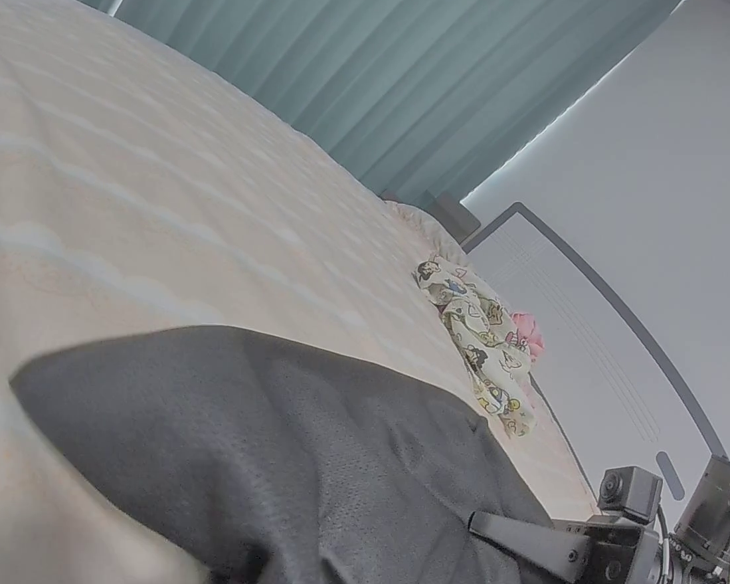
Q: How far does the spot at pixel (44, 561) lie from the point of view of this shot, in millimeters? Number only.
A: 40
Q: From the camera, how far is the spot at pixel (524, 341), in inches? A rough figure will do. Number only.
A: 25
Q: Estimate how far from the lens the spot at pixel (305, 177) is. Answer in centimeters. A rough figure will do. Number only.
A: 59
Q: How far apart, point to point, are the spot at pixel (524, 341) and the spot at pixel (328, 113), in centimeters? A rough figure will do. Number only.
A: 127
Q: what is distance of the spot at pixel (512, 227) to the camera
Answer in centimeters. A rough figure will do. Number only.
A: 161
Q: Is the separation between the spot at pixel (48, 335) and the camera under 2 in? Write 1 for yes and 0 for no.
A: 0
